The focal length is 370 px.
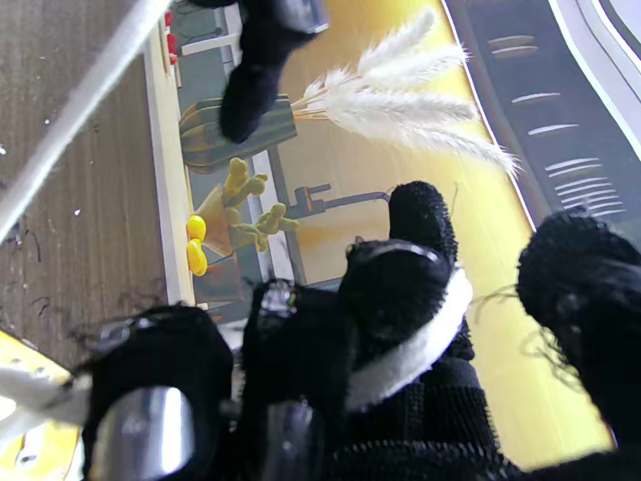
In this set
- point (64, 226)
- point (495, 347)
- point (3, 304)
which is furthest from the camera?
point (495, 347)

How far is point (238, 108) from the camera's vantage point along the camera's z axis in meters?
0.17

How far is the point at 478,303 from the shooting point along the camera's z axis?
547 millimetres

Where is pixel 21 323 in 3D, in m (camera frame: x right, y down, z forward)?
(-0.204, 0.057, 0.245)

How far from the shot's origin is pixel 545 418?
1.664 feet

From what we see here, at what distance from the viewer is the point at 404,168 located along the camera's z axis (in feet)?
1.96

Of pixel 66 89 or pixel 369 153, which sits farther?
pixel 369 153

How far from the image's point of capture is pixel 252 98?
0.17m

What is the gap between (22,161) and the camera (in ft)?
0.94

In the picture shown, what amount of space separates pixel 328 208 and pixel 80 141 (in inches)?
13.23

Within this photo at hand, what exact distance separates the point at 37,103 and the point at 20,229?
136mm

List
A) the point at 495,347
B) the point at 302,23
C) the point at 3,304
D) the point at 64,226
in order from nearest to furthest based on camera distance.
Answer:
the point at 302,23 → the point at 3,304 → the point at 64,226 → the point at 495,347

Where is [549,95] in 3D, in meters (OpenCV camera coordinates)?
(0.372, -0.235, 0.592)

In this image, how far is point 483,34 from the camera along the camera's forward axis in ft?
2.02

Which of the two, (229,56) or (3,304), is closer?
(3,304)

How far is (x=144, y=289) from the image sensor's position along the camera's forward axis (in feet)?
1.46

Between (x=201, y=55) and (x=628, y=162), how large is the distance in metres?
0.73

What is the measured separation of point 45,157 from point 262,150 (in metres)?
0.33

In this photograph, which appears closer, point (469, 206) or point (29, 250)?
point (29, 250)

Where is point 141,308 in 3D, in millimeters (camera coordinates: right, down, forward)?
(-212, 81, 429)

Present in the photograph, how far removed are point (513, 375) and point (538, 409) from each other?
0.06 meters

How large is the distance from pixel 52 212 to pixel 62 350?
0.386 feet

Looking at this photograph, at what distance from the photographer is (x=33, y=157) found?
0.30m
